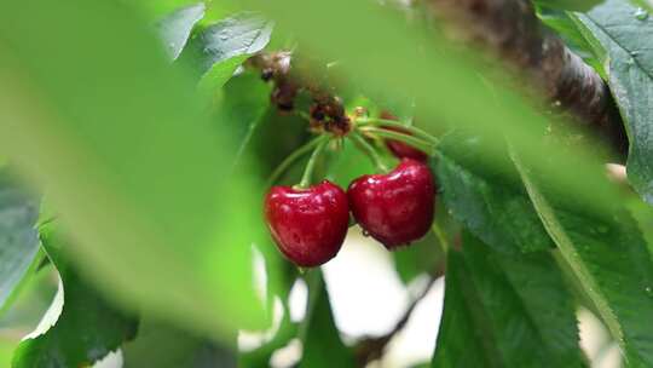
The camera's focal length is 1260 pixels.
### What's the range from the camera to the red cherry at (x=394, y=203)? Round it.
35 cm.

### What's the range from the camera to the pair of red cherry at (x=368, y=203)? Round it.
35 cm.

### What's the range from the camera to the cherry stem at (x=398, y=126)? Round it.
38 cm.

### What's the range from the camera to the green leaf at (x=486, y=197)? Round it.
36 cm.

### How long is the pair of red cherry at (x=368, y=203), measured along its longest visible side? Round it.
5 cm.

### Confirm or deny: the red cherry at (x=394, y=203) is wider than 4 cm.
No.

